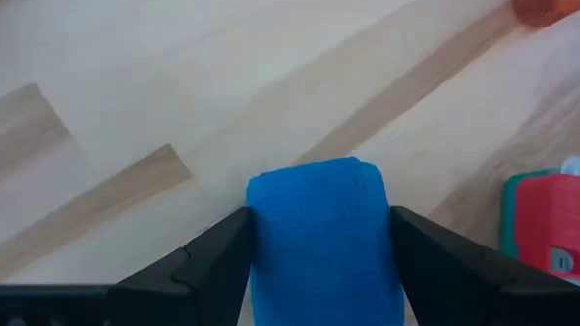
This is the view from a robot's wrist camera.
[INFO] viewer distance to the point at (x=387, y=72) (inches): 5.6
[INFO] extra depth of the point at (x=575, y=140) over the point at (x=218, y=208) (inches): 1.8
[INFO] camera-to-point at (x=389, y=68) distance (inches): 5.6
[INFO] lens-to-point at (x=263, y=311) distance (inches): 3.7
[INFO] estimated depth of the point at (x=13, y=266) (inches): 3.9
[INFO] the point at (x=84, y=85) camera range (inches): 4.4
